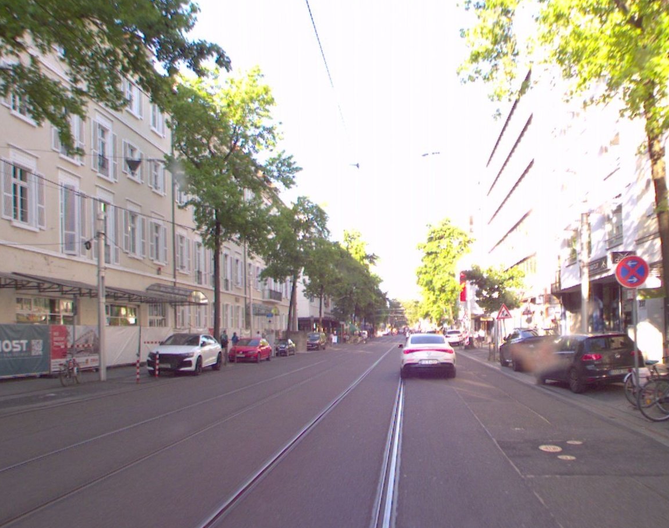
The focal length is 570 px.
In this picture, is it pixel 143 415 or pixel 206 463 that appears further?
pixel 143 415

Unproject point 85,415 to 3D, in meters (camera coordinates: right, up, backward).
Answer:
(-4.86, -3.02, -11.63)

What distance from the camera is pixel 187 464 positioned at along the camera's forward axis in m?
6.64

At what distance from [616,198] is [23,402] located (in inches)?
836

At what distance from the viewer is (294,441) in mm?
7780

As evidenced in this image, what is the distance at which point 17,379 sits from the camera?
69.6 ft

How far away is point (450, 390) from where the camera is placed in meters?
13.7

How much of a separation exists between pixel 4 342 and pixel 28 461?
1468 centimetres

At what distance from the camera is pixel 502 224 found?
5012cm

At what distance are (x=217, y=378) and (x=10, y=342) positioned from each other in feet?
22.6

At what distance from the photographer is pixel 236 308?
4756cm

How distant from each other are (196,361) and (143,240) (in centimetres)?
1121

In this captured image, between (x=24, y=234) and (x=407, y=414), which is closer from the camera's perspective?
(x=407, y=414)

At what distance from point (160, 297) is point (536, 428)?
985 inches

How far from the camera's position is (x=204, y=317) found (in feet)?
133

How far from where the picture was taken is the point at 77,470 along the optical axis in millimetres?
6621

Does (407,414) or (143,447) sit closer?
(143,447)

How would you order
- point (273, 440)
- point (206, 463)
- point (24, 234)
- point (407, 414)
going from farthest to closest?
point (24, 234) > point (407, 414) > point (273, 440) > point (206, 463)

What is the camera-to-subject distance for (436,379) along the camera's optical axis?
55.8 ft

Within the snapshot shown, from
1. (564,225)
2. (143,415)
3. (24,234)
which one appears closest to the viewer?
(143,415)

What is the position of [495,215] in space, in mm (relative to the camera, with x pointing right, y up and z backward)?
(16350, 4733, -56089)

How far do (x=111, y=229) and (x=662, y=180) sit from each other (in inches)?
996

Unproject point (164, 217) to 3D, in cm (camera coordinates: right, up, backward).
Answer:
(-970, 250, -3522)
